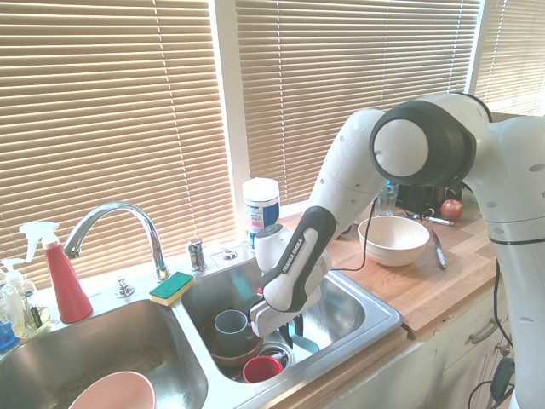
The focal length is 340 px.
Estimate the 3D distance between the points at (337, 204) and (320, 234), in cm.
5.9
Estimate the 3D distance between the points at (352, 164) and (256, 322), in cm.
46.2
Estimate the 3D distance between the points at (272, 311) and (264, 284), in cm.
16.9
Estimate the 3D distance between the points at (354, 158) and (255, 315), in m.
0.463
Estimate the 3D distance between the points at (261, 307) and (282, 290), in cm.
18.6
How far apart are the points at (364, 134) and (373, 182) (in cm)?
8.2
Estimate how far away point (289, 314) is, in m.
0.846
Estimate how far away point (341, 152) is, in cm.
53.9
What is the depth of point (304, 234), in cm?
59.4
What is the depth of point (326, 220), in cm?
56.7
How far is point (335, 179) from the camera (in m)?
0.563
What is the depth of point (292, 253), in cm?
61.6
